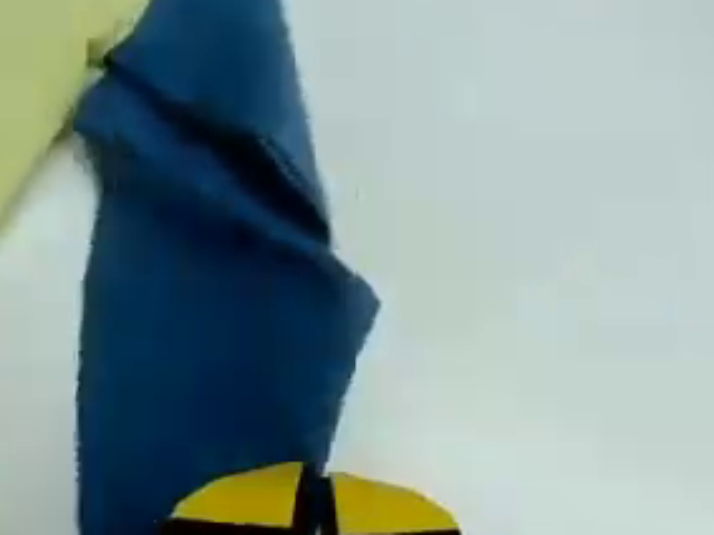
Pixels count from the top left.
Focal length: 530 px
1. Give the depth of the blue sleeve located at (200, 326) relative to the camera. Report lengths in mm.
About 153 mm
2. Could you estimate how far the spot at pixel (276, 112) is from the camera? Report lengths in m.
About 0.192 m
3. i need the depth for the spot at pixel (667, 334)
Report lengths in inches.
About 9.0 in
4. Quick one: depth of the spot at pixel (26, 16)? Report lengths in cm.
About 18.8 cm
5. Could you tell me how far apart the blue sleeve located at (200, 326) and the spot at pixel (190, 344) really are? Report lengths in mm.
About 6 mm
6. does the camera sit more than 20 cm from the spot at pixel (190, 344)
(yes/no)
No
